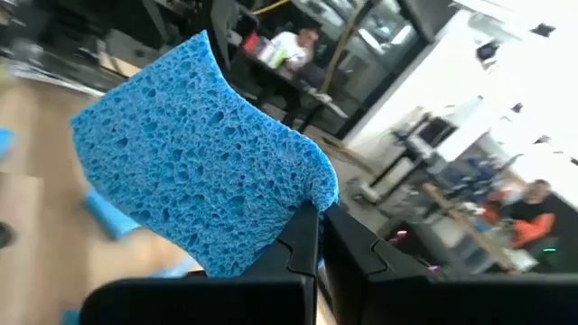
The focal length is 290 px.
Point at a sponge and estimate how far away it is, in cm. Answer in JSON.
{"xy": [302, 195], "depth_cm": 11.5}
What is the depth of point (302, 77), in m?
3.068
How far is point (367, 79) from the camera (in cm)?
505.5
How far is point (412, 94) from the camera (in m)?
5.066
